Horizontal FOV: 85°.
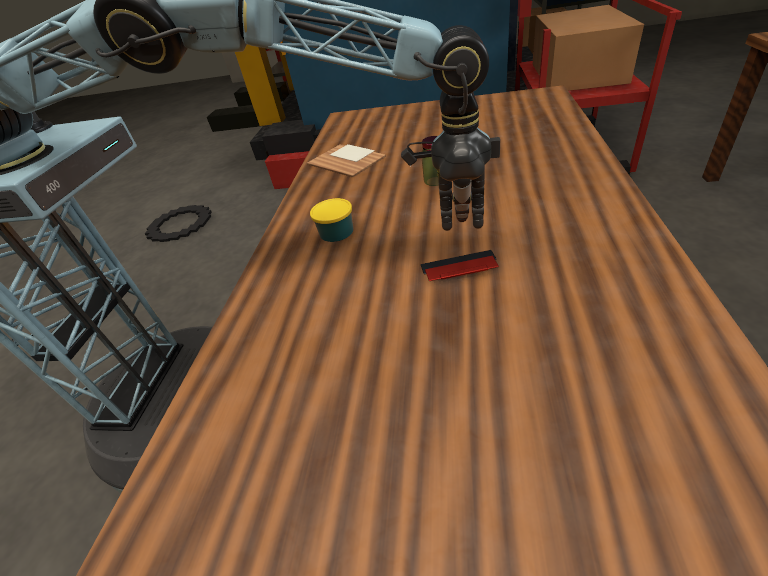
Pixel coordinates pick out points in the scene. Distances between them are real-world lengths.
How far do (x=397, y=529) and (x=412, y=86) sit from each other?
276.2 cm

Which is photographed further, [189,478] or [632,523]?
[189,478]

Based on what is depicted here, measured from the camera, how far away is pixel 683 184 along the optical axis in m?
2.374

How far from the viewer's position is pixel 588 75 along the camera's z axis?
2.267 metres

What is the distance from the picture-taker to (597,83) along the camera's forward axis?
2288mm

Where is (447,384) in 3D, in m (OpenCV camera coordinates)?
(0.103, 0.156, 0.677)

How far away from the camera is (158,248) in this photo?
2.701 meters

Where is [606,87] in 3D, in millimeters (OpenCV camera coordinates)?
(1231, -1109, 2308)

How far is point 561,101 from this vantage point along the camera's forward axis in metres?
1.511

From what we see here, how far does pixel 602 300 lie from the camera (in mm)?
764

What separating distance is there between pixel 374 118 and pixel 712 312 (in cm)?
133.6

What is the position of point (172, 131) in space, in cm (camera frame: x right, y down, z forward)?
(-231.3, -171.2, 456.5)

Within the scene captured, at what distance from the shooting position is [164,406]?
1338 millimetres

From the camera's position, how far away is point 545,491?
1.752 feet

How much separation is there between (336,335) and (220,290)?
167.1 cm

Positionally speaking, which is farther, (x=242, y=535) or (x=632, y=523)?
(x=242, y=535)

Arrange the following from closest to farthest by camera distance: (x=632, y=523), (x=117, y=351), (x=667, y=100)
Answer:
(x=632, y=523)
(x=117, y=351)
(x=667, y=100)

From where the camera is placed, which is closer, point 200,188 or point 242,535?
point 242,535

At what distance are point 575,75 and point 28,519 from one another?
310.9 cm

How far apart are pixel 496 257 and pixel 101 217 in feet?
10.955

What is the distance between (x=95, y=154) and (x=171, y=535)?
84.0cm

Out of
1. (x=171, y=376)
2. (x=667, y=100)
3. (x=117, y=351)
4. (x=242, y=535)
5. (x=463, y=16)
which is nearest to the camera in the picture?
(x=242, y=535)

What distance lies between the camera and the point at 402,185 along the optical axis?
3.964 ft
